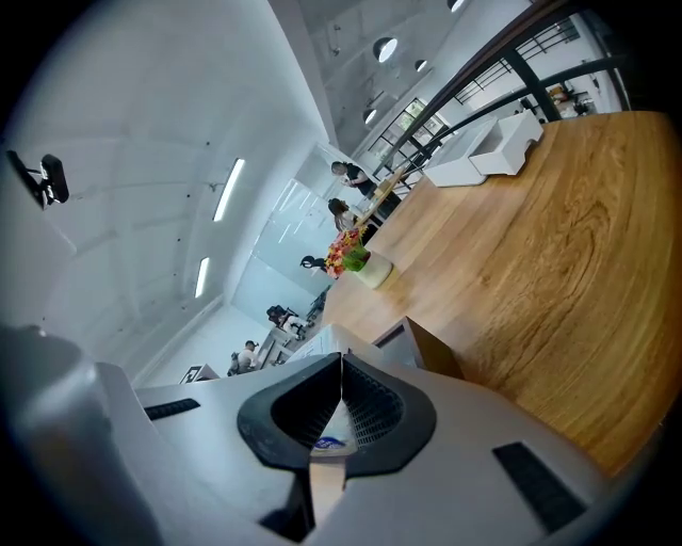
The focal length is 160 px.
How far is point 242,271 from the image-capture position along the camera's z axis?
3.993 meters

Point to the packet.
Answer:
(328,440)

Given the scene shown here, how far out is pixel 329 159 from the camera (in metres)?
2.929

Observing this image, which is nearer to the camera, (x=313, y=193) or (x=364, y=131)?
(x=313, y=193)

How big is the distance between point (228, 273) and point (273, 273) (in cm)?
139.8

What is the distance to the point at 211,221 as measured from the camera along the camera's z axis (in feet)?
9.789

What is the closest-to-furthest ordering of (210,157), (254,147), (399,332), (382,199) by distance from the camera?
(399,332) < (382,199) < (210,157) < (254,147)

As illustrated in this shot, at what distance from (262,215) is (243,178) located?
0.926 m

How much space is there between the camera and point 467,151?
26.4 centimetres

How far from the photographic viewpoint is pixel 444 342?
0.641ft

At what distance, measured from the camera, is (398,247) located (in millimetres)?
513

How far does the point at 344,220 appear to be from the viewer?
202.0cm

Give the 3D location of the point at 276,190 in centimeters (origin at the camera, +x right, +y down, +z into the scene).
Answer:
(-139.4, -180.8, 310.6)

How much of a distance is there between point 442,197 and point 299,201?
338.6cm

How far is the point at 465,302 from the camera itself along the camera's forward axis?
203mm

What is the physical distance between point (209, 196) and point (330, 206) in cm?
269.6

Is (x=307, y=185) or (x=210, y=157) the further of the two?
(x=307, y=185)

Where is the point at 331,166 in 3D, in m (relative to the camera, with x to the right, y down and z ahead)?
(-0.147, -1.643, 2.199)
